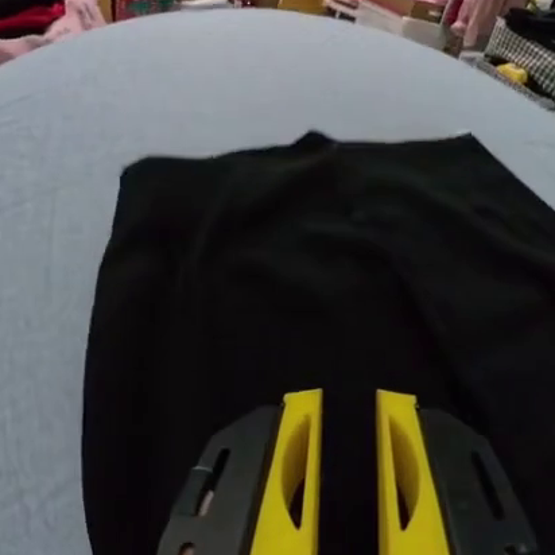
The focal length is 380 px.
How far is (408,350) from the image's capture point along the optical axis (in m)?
0.232

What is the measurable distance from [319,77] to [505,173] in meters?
0.278

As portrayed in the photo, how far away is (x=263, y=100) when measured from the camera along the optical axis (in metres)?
0.450

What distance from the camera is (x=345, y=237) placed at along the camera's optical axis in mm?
292

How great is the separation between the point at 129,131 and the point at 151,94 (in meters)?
0.092

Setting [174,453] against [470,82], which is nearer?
[174,453]

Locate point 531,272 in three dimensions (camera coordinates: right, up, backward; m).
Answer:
(0.217, 0.017, -0.290)

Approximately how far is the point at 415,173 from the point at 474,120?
0.772 ft

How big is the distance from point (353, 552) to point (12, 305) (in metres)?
0.284

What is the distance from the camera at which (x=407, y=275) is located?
27.3cm

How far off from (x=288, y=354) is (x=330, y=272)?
0.236ft

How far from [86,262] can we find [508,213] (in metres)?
0.372

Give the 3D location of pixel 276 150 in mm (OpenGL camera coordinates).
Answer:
(-3, 117, -354)

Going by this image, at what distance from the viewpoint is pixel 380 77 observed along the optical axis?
1.783ft

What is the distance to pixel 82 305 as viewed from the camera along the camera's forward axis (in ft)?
0.834

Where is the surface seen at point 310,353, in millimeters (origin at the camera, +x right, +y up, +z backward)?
(20, -46, -228)

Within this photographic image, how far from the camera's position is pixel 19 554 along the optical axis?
0.151 m

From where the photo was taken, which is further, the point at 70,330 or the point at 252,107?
the point at 252,107

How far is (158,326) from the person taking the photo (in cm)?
23.1

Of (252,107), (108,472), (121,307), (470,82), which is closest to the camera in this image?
(108,472)

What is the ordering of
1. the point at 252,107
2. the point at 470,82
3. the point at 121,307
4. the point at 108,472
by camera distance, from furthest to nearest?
the point at 470,82, the point at 252,107, the point at 121,307, the point at 108,472

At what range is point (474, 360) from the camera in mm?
231

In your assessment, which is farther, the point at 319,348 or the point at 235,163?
the point at 235,163
